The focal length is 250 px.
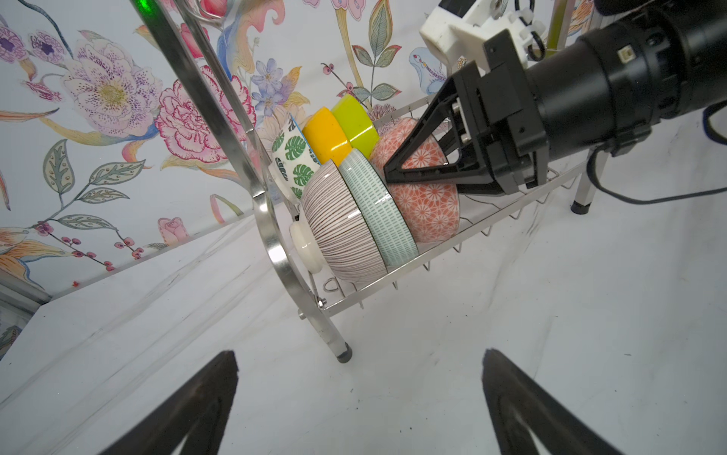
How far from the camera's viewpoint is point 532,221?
30.6 centimetres

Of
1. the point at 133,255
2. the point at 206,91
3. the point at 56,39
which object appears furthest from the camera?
the point at 133,255

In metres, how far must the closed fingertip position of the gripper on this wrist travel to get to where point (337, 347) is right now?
0.154

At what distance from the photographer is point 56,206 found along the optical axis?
422 mm

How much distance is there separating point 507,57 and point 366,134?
0.546 ft

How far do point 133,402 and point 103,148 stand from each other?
13.88 inches

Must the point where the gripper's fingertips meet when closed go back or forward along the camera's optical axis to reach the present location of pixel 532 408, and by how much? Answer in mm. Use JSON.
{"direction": "back", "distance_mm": 25}

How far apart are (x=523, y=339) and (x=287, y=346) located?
23.2cm

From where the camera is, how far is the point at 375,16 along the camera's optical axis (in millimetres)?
417

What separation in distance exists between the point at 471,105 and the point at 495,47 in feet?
0.092

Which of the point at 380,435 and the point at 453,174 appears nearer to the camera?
the point at 453,174

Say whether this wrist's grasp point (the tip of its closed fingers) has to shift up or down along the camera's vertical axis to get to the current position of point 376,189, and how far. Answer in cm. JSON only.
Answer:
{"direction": "up", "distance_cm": 7.3}

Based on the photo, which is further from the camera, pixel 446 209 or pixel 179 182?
pixel 179 182

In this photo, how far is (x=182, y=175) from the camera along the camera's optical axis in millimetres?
456

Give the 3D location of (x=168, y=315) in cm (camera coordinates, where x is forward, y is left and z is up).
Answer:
(35.6, 26.7, -12.2)

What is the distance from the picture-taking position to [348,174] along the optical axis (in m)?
0.206

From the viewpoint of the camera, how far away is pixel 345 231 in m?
0.188

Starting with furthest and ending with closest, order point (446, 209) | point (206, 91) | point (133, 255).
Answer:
point (133, 255) → point (446, 209) → point (206, 91)

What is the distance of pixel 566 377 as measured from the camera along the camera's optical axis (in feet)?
0.654

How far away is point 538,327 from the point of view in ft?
0.749

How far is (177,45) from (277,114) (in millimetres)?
324

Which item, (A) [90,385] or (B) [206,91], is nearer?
(B) [206,91]

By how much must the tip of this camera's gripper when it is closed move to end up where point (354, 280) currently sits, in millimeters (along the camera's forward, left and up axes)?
(121, 4, 5)

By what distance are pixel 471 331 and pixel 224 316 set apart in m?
0.294

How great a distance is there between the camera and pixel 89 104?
36.8cm

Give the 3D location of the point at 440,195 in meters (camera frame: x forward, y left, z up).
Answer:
(0.192, -0.060, 0.019)

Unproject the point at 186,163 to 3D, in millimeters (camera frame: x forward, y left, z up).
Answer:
(448, 305, 95)
